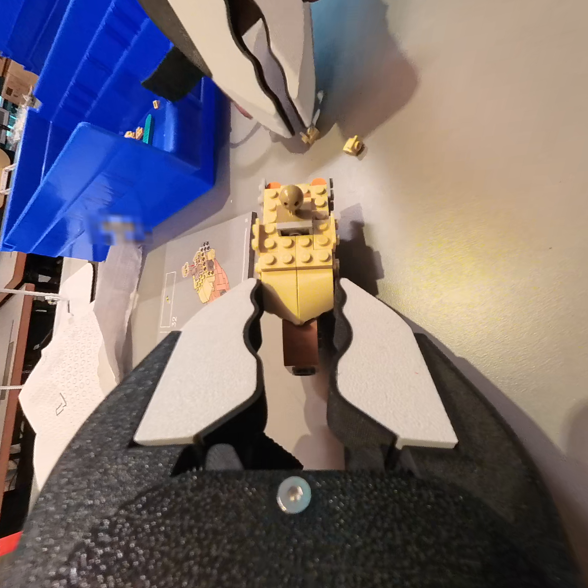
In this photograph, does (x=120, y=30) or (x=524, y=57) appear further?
(x=120, y=30)

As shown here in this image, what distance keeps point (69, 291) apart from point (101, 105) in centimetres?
29.1

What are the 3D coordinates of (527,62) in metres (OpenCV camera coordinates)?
(0.104, -0.103, 0.126)

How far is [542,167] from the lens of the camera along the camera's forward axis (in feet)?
0.38

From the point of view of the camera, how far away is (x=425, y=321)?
13.2 cm

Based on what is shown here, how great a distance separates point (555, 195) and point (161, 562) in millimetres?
164

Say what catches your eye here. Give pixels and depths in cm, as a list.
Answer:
- grey desk (487, 188): 12.6 cm
- model (295, 246): 12.9 cm

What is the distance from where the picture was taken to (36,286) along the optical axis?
62.19 inches

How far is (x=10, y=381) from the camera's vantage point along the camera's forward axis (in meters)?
1.21

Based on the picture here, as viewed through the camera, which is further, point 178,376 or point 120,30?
point 120,30

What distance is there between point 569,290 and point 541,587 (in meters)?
0.10

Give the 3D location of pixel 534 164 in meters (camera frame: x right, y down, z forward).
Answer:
(0.101, -0.054, 0.117)

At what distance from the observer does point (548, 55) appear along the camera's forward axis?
0.12 metres

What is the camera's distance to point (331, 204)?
0.14 metres

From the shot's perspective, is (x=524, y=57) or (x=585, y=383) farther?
(x=524, y=57)

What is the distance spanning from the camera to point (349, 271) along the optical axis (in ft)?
0.53

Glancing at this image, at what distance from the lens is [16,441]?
1.34 metres

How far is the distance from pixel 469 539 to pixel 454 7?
0.23 metres
